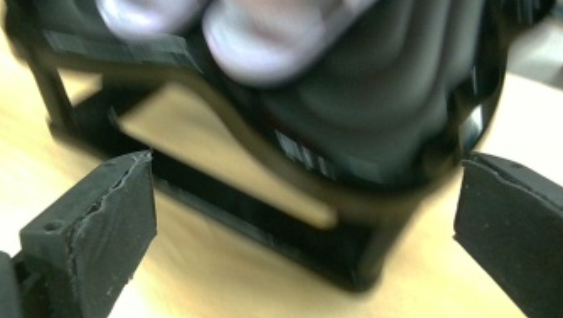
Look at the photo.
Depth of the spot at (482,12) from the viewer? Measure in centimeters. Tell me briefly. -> From the viewpoint of this photo, the spot at (482,12) is 18.3 centimeters away.
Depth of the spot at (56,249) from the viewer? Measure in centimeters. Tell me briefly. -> From the viewpoint of this photo, the spot at (56,249) is 6.1 centimeters away.
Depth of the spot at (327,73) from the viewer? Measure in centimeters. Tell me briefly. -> From the viewpoint of this photo, the spot at (327,73) is 18.0 centimeters away.
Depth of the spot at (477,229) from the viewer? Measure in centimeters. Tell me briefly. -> From the viewpoint of this photo, the spot at (477,229) is 9.1 centimeters away.
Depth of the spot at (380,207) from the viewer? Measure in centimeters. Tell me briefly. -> From the viewpoint of this photo, the spot at (380,207) is 15.3 centimeters away.
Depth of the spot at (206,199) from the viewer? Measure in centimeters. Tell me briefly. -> From the viewpoint of this photo, the spot at (206,199) is 24.7 centimeters away.
